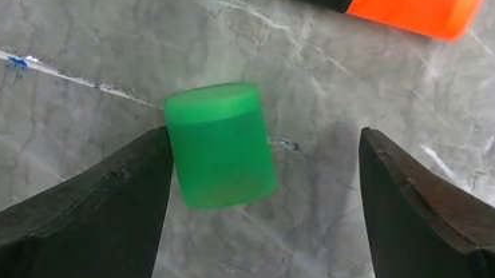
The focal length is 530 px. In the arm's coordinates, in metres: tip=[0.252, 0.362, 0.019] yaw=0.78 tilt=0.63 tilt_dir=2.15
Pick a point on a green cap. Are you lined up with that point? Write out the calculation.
Green cap: at (216, 124)
Spot straight below the gripper: (262, 139)
Gap right in the picture ≈ -0.013 m
Gap up in the picture ≈ 0.008 m
Picture right, in the arm's axes = (cos(yaw), sin(yaw)) = (cos(0.78), sin(0.78)) = (0.711, 0.703)
Picture up, in the arm's axes = (-sin(yaw), cos(yaw)) = (-0.703, 0.711)
Move = gap right × picture right + gap up × picture up = -0.013 × (0.711, 0.703) + 0.008 × (-0.703, 0.711) = (-0.015, -0.003) m
Target = tip + move = (0.252, 0.362) + (-0.015, -0.003) = (0.237, 0.359) m
Distance to move = √((-0.015)² + (-0.003)²) = 0.015 m
Lined up (within 0.02 m)? 0.015 < 0.02, so yes
